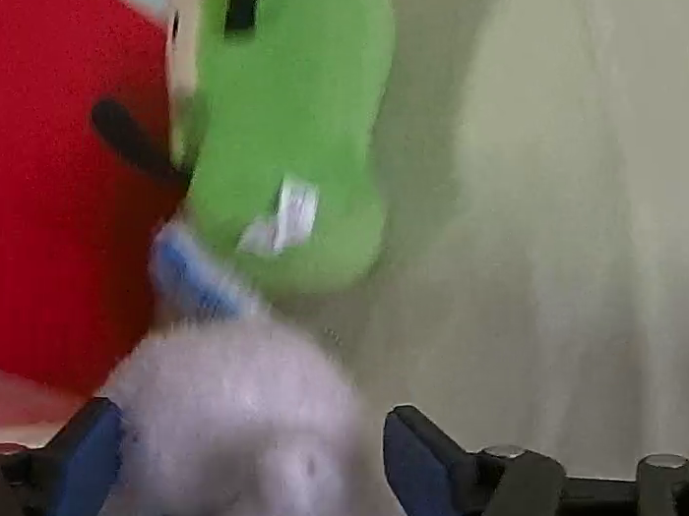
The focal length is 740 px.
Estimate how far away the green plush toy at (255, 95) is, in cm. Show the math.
Actual span ≈ 6.5 cm
Endpoints: (170, 91), (380, 102)
Span in the image = √((380 − 170)² + (102 − 91)²) = 210 px
Distance = focal length × actual span ÷ span in the image = 740 × 6.5 ÷ 210 = 22.9 cm
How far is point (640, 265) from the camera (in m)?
0.15
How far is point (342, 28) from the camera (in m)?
0.21
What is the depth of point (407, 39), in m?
0.26
